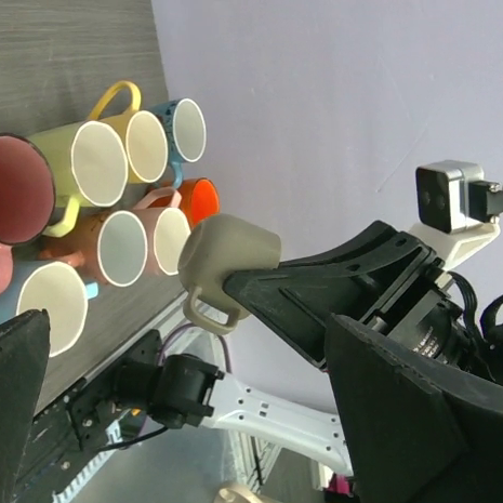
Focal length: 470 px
versus the beige mug located at [229, 246], the pink mug located at [166, 226] in camera depth: farther
The sideways direction that takes the gripper away from the pink mug located at [166, 226] is right.
As seen in the photo, from the gripper the beige mug located at [229, 246] is off to the right.
